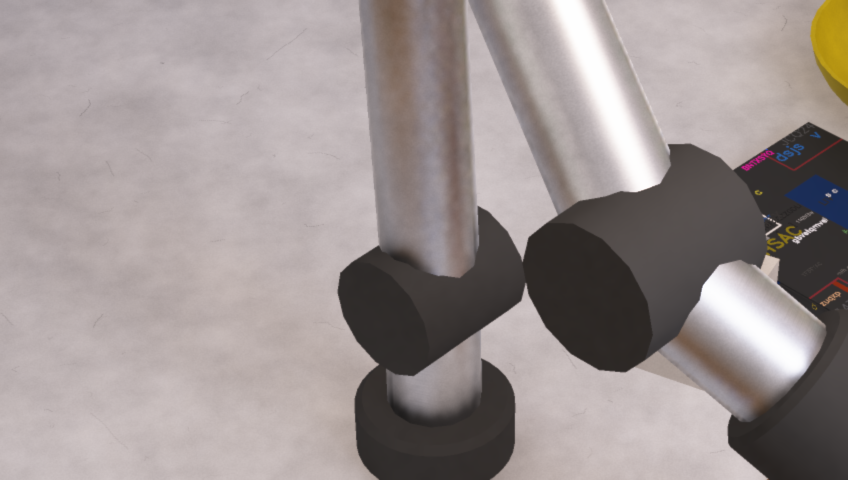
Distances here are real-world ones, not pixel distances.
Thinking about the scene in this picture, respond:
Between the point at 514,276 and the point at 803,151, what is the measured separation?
0.32m

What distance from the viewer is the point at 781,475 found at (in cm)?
78.9

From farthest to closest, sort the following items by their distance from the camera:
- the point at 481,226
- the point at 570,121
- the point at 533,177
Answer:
1. the point at 533,177
2. the point at 481,226
3. the point at 570,121

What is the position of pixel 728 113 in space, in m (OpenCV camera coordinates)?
(0.195, -0.081, 1.345)

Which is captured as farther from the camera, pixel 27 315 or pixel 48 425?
pixel 27 315

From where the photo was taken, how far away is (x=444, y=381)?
1047mm

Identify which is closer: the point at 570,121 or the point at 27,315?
the point at 570,121

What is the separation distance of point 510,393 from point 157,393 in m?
0.20

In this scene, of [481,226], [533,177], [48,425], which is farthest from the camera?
[533,177]

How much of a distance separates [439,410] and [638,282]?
321 millimetres

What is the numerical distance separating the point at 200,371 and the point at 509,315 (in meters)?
0.18

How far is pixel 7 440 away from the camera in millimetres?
1115

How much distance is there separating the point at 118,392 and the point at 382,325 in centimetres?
19.4

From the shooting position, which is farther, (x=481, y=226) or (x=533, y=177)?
(x=533, y=177)

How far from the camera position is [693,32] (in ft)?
4.67

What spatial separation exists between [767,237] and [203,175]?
350mm

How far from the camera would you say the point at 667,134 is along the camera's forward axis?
1.33 meters

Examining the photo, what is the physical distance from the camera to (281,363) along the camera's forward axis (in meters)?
1.16

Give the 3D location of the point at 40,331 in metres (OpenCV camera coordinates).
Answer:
(-0.217, 0.052, 1.187)

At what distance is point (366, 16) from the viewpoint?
937mm

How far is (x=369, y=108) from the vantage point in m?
0.97

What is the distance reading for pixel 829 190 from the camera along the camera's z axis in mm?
1250

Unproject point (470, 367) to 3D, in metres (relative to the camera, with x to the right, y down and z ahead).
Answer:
(0.023, 0.064, 1.052)
